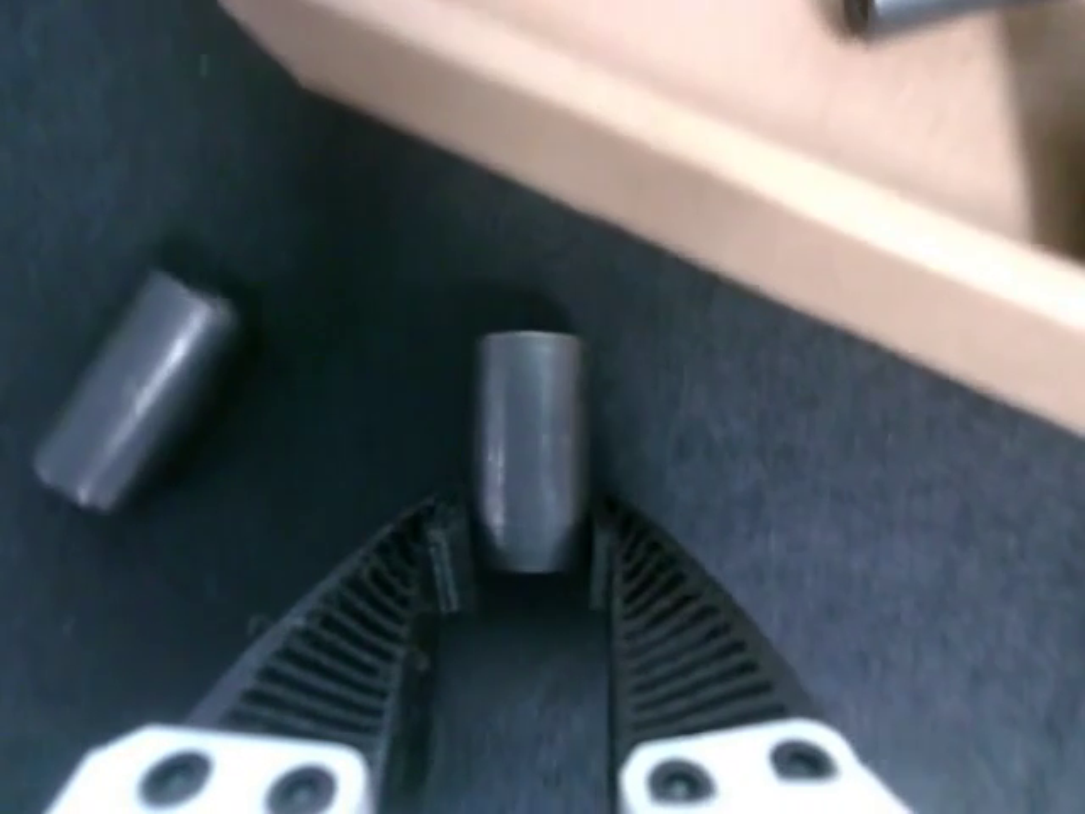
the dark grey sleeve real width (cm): 1.9
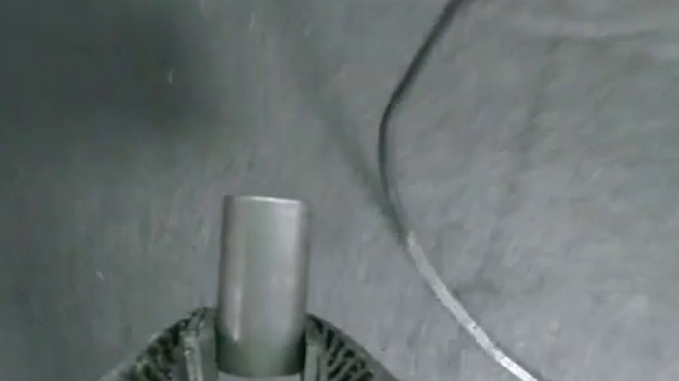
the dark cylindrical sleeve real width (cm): 1.9
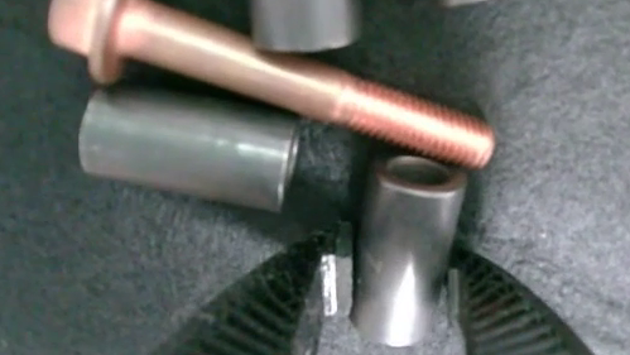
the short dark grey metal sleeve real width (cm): 2.0
